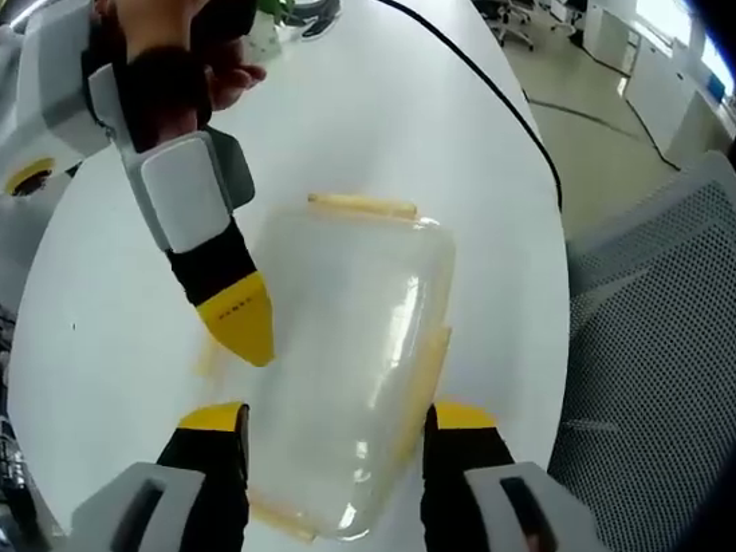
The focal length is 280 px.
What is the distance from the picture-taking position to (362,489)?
154mm

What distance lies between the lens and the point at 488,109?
10.59 inches

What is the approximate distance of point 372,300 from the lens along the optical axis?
20.5cm

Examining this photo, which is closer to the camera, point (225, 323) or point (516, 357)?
point (225, 323)

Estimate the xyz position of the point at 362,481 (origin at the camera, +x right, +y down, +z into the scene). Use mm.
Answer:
(-1, 140, 156)

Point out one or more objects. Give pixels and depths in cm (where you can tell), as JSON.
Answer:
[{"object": "white table", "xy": [368, 110], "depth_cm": 29.3}, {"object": "clear container", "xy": [346, 351]}]

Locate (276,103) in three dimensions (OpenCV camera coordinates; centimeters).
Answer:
(-12.6, -24.7, 33.8)

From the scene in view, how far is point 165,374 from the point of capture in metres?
0.208

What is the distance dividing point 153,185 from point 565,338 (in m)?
0.242

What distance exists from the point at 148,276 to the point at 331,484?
289 mm

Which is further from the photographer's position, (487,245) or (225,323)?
(487,245)

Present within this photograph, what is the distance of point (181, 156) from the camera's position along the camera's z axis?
0.059 meters

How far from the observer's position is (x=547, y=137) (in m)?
1.199

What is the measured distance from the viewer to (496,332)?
0.594 ft

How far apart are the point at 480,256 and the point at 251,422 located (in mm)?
215

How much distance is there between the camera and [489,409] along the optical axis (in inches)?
6.39

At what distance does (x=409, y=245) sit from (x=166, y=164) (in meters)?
0.181

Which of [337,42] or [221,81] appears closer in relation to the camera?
[221,81]
